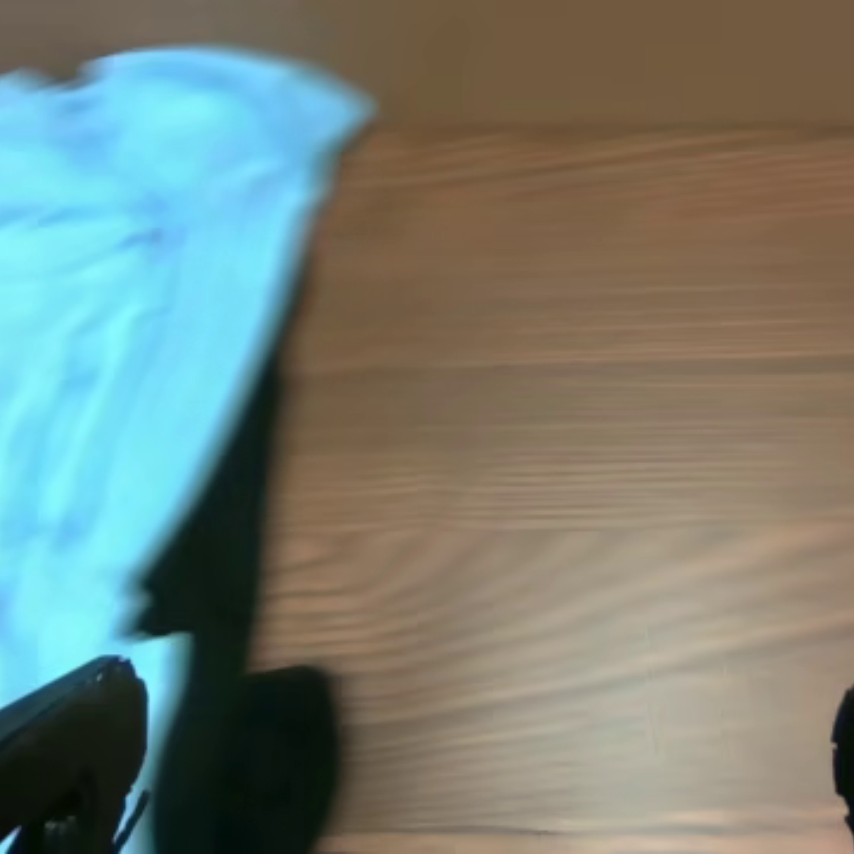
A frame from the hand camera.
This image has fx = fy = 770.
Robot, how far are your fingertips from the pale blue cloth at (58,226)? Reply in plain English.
Measured from the fingertips, the pale blue cloth at (58,226) is 38.1 cm away.

